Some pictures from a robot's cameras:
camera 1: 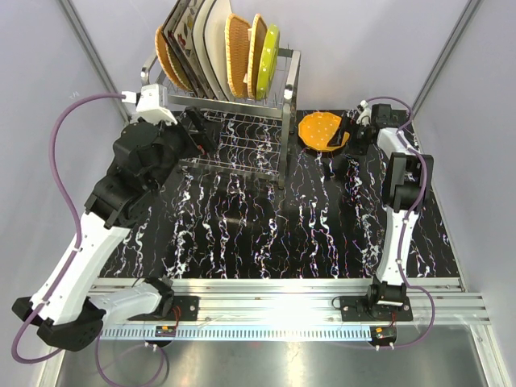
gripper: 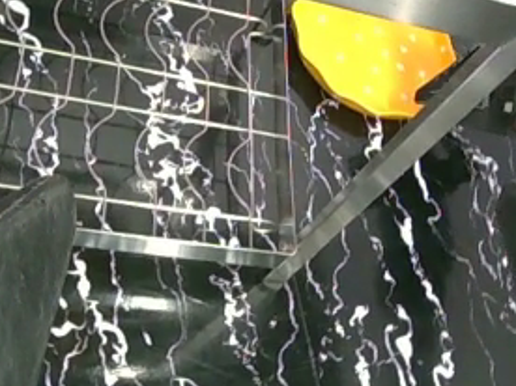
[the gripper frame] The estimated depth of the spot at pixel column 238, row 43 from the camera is 0.72 m.
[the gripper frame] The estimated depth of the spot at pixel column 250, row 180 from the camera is 0.66 m.
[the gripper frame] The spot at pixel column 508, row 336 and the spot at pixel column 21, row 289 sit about 0.63 m from each other.
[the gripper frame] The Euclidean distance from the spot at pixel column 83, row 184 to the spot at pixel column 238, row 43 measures 0.22 m.
